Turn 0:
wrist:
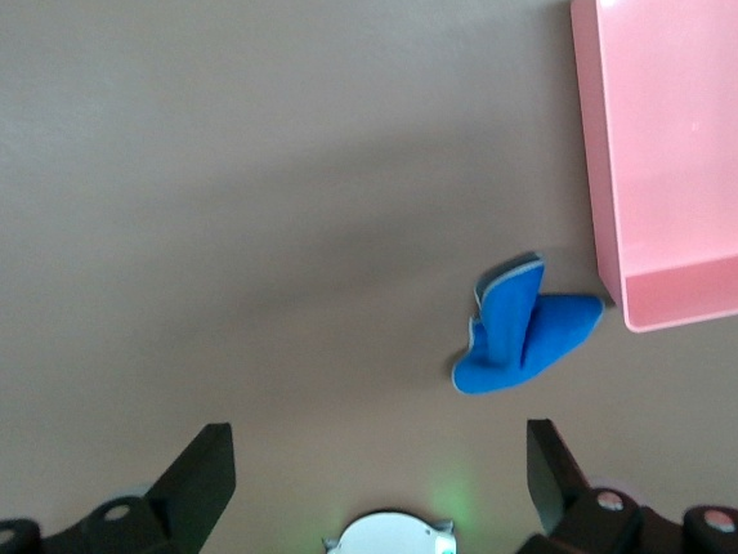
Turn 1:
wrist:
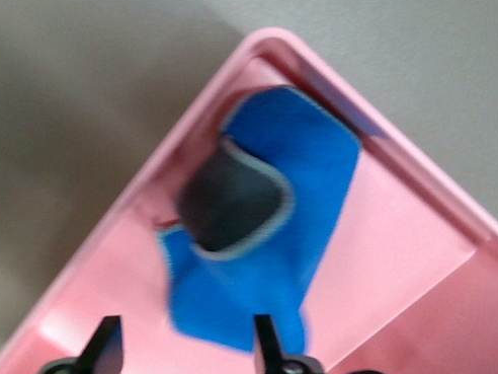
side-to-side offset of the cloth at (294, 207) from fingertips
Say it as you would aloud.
right: two inches

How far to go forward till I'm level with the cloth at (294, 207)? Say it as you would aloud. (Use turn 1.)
three inches

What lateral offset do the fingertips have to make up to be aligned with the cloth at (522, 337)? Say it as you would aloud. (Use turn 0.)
right: five inches

